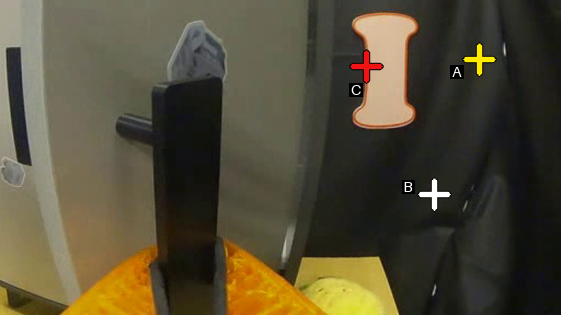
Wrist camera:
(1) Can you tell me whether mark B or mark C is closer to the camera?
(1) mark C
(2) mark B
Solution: (1)
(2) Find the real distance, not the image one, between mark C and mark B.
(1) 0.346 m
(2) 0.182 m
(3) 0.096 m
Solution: (1)
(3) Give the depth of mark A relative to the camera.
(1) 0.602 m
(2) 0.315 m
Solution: (1)
